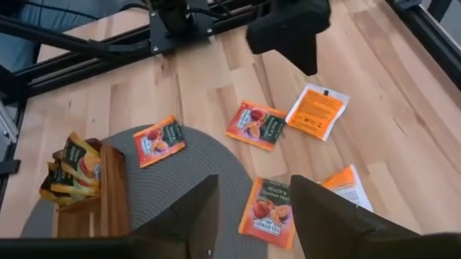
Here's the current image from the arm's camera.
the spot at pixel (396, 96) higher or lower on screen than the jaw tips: Higher
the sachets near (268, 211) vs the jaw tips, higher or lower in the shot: Lower
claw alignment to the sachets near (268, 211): Right by 0.03 m and down by 0.14 m
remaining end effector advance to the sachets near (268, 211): 0.17 m
